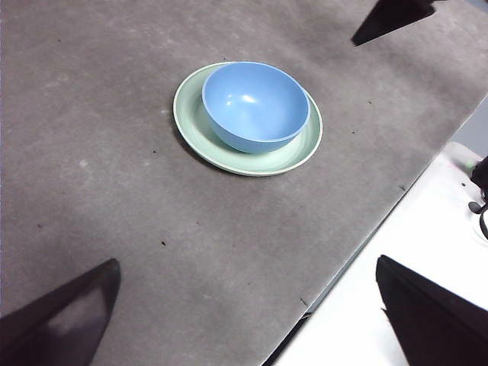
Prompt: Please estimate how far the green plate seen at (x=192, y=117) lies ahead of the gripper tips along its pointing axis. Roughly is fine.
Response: 36 centimeters

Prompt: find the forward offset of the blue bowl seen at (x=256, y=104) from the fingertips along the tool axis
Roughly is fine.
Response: 40 centimeters

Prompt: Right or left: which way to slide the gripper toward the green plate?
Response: Left

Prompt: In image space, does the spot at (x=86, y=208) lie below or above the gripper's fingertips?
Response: Above

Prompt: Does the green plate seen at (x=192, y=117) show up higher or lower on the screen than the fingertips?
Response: Higher

